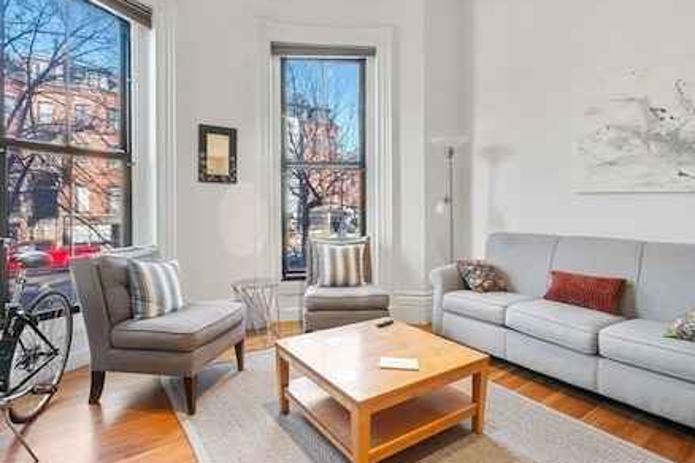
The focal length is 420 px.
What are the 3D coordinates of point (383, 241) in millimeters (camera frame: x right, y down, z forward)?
(358, 86, 4144)

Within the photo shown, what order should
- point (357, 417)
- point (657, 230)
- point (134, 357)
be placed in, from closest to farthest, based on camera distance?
point (357, 417)
point (134, 357)
point (657, 230)

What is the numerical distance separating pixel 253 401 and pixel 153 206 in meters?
1.84

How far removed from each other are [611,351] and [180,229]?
10.5ft

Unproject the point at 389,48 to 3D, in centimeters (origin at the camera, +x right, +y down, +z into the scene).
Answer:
(42, -182, 397)

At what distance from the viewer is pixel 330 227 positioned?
431cm

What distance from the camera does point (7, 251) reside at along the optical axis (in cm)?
264

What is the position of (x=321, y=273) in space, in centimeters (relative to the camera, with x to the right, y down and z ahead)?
(-23, 36, 375)

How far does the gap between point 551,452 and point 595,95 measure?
2.53m

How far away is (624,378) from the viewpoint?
227 cm

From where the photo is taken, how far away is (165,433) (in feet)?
7.29

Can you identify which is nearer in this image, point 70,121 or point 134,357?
point 134,357

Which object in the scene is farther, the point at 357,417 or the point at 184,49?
the point at 184,49

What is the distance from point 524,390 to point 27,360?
2813 mm

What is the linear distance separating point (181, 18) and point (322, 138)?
1630 millimetres

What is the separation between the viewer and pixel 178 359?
233 centimetres

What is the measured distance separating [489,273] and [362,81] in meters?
2.28

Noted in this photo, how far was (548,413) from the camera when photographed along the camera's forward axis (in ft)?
7.76

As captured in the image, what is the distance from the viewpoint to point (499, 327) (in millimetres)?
2949

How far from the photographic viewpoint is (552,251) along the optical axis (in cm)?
324

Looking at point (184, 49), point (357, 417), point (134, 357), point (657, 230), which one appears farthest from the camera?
point (184, 49)

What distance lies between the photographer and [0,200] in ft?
8.46

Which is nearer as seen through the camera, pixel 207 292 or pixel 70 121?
pixel 70 121
